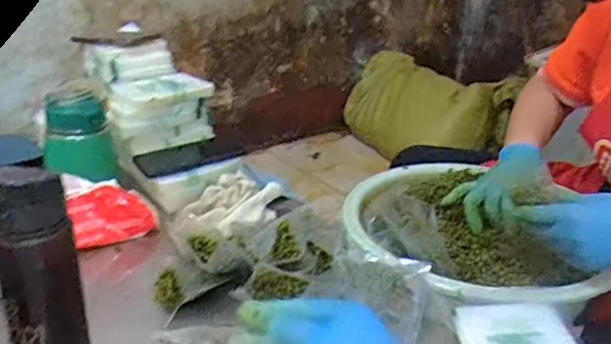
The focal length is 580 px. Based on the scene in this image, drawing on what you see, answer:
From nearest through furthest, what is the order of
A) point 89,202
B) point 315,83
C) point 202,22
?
point 89,202 → point 202,22 → point 315,83

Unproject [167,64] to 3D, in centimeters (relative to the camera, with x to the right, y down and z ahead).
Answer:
(-23.9, -18.6, 99.7)

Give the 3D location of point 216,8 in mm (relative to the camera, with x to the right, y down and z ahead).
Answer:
(-291, -533, 1881)

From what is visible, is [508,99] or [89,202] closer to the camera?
[89,202]

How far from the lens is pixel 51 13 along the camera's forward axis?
1639 mm

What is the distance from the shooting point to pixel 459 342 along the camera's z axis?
1.849ft

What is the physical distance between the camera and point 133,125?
34.93 inches

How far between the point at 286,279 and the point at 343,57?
1640mm

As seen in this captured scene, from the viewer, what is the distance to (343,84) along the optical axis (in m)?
2.241

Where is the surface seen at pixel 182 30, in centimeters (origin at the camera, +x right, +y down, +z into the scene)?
(-40.7, -46.4, 190.0)

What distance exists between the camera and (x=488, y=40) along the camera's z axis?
239.1 centimetres

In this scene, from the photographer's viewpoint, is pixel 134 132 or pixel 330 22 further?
pixel 330 22

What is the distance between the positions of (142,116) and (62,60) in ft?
3.240

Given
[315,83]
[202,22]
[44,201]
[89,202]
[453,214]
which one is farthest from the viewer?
[315,83]

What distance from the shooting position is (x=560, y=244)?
0.678 meters

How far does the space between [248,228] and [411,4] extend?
5.239ft

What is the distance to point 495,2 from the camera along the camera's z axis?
1.882 m

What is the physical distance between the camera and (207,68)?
200.5 cm

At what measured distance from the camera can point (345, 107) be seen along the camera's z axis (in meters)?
2.322

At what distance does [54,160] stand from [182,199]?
193 millimetres

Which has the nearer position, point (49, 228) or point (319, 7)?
point (49, 228)

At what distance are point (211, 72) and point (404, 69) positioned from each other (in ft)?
2.352

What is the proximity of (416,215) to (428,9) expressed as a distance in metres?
1.506
